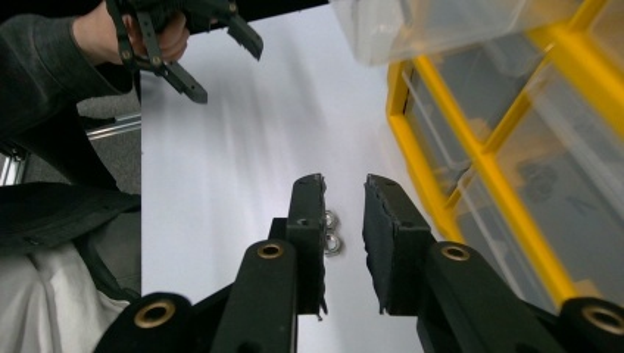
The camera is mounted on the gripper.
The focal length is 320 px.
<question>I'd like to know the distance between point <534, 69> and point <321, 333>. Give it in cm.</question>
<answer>25.1 centimeters</answer>
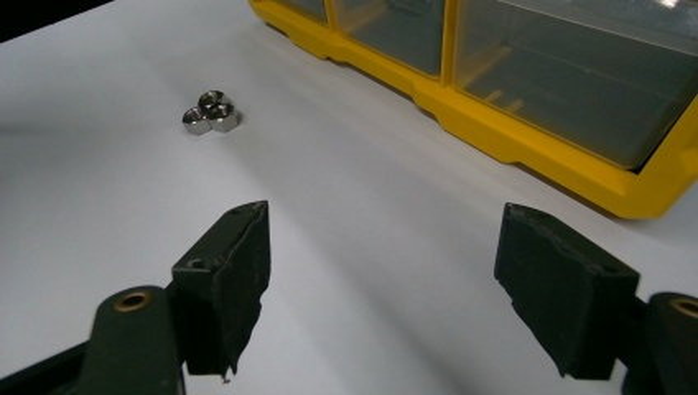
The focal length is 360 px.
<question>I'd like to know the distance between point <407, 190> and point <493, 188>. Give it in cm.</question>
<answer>5.0 centimeters</answer>
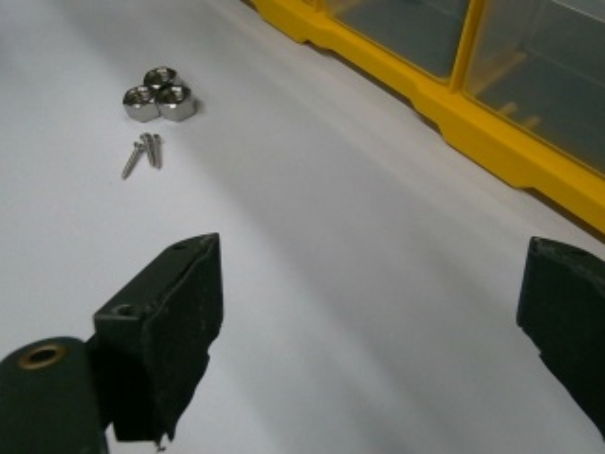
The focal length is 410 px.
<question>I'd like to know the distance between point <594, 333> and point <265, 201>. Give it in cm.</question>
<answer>17.0 centimeters</answer>
